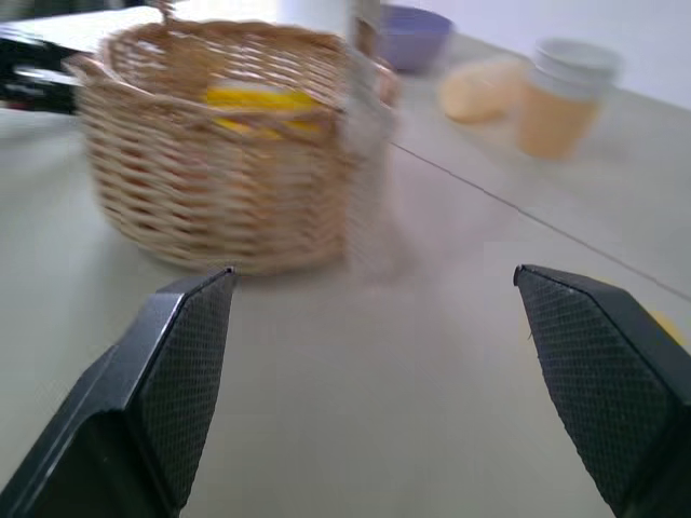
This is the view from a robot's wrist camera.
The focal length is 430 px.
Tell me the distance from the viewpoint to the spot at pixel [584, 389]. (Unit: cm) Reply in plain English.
Seen from the camera, the spot at pixel [584, 389] lies at a depth of 7.4 cm.

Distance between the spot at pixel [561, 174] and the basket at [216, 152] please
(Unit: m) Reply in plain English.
The actual distance between the spot at pixel [561, 174] and the basket at [216, 152] is close to 0.331 m.

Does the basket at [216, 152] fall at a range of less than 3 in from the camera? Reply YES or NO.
NO

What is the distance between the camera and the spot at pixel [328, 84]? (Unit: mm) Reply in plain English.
In camera coordinates, the spot at pixel [328, 84] has a depth of 344 mm.

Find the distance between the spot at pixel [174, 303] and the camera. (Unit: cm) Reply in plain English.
The camera is separated from the spot at pixel [174, 303] by 7.3 cm.

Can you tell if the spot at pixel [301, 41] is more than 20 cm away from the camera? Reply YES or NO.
YES

